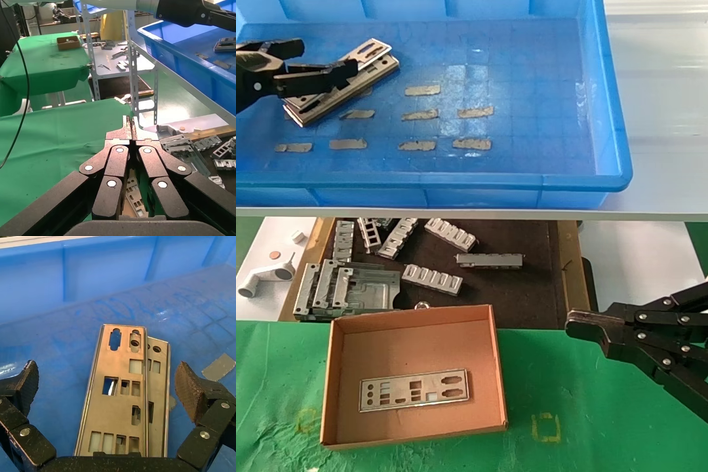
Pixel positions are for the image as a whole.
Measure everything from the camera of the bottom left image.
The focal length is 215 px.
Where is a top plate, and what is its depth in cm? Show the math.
Pixel: (118, 398)
Endpoints: (87, 390), (145, 390)
Size in the image = 145 − 87 = 58 px
Real size ≈ 5.2 cm
Depth = focal length × real size / size in the image = 215 × 5.2 / 58 = 19.3 cm
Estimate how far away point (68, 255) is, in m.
0.245
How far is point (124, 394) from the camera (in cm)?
19.1
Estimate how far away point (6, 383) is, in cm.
12.6
